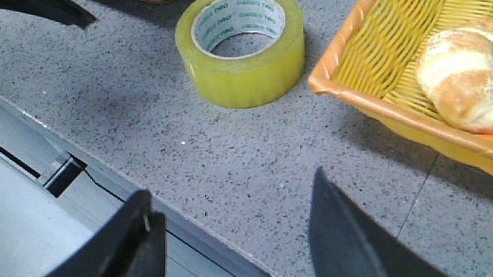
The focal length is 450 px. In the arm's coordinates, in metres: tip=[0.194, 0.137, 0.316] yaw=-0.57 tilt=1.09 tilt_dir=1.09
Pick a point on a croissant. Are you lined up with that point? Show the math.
Croissant: at (466, 62)
Spot straight below the gripper: below the image
Gap right in the image ≈ 0.136 m
Gap up in the image ≈ 0.167 m
Image right, in the arm's axes = (cos(yaw), sin(yaw)) = (cos(-0.57), sin(-0.57)) = (0.842, -0.540)
Image up, in the arm's axes = (-sin(yaw), cos(yaw)) = (0.540, 0.842)
Move = gap right * image right + gap up * image up = 0.136 * (0.842, -0.540) + 0.167 * (0.540, 0.842) = (0.205, 0.067) m
Target = tip + move = (0.194, 0.137) + (0.205, 0.067) = (0.399, 0.204) m
Distance to move = sqrt(0.205^2 + 0.067^2) = 0.216 m
Lined up (within 0.02 m)? 0.216 >= 0.02, so no
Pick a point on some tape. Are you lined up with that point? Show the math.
Tape: at (253, 78)
Spot straight below the gripper: below the image
Gap right in the image ≈ -0.009 m
Gap up in the image ≈ 0.200 m
Image right, in the arm's axes = (cos(yaw), sin(yaw)) = (cos(-0.57), sin(-0.57)) = (0.842, -0.540)
Image up, in the arm's axes = (-sin(yaw), cos(yaw)) = (0.540, 0.842)
Move = gap right * image right + gap up * image up = -0.009 * (0.842, -0.540) + 0.200 * (0.540, 0.842) = (0.100, 0.173) m
Target = tip + move = (0.194, 0.137) + (0.100, 0.173) = (0.294, 0.310) m
Distance to move = sqrt(0.100^2 + 0.173^2) = 0.200 m
Lined up (within 0.02 m)? 0.200 >= 0.02, so no
